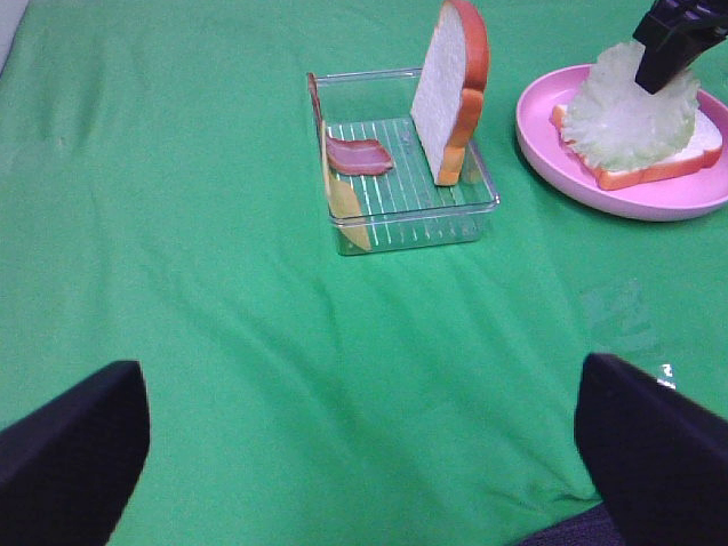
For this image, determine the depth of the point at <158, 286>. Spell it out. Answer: Four hundred forty-three millimetres
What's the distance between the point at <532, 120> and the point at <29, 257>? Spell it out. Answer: Four hundred sixty-six millimetres
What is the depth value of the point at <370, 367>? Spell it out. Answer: Four hundred two millimetres
